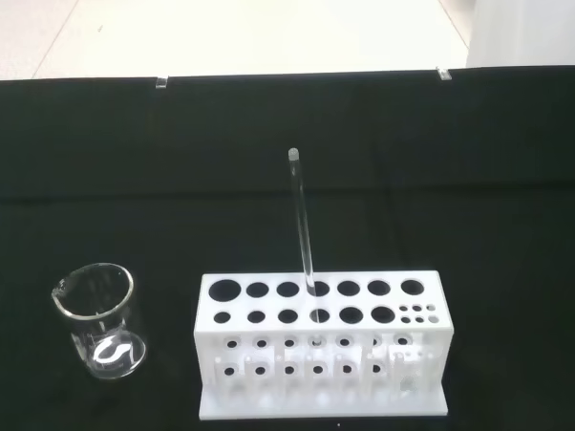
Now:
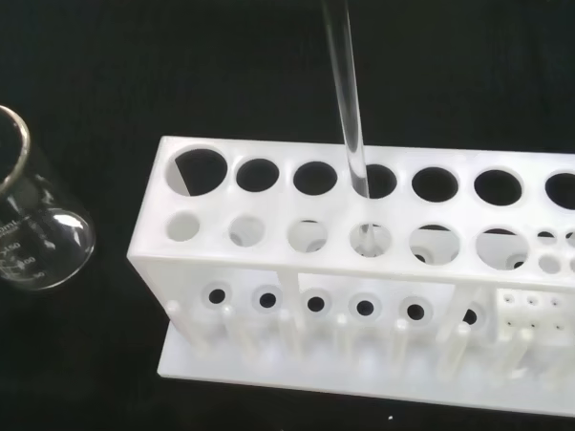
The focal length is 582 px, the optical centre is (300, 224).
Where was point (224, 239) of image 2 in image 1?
[245, 320]
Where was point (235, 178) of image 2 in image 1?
[246, 292]
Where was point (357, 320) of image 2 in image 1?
[314, 375]
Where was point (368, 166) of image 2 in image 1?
[314, 282]
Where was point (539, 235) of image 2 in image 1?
[400, 308]
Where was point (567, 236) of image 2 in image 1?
[413, 307]
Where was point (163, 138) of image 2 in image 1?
[204, 275]
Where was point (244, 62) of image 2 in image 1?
[229, 240]
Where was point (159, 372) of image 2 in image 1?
[200, 415]
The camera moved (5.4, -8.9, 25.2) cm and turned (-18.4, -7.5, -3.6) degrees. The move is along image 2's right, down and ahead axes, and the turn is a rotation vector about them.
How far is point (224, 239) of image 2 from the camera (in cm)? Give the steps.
In image 1: (245, 320)
Lens distortion: small
Corrected for the turn = (245, 320) rotated by (18.4, 7.5, 3.6) degrees = (322, 130)
Shift in y = 130 - 239 = -109 px
Pixels from centre = 130 - 224 = -94 px
Depth = (focal length * move down - pixels from centre * move ahead) / shift = (582 * (-8.9) - (-94) * 25.2) / (-109) = (-5179.8 - (-2368.8)) / (-109) = -2811 / (-109) = 25.8 cm
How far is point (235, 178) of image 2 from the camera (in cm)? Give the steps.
In image 1: (246, 292)
Lens distortion: small
Corrected for the turn = (246, 292) rotated by (18.4, 7.5, 3.6) degrees = (324, 102)
Shift in x = 324 - 235 = 89 px
Pixels from centre = 324 - 300 = 24 px
Depth = (focal length * move right - pixels from centre * move ahead) / shift = (582 * 5.4 - 24 * 25.2) / 89 = (3142.8 - 604.8) / 89 = 2538 / 89 = 28.5 cm
